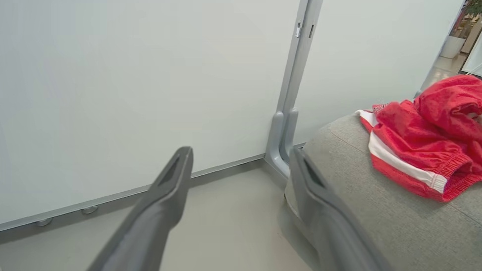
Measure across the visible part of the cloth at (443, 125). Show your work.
True span ≈ 15.8 cm
Opposite edges: (432, 85), (463, 190)
Apparent span = √((463 − 432)² + (190 − 85)²) = 109 px
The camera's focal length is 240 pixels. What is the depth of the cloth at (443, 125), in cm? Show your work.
Depth = focal length × true span ÷ apparent span = 240 × 15.8 ÷ 109 = 34.8 cm
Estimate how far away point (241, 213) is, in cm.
65.0
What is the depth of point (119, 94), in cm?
45.7
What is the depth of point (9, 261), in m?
0.47
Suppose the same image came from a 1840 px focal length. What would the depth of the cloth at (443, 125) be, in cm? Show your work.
Depth = focal length × true span ÷ apparent span = 1840 × 15.8 ÷ 109 = 266.7 cm
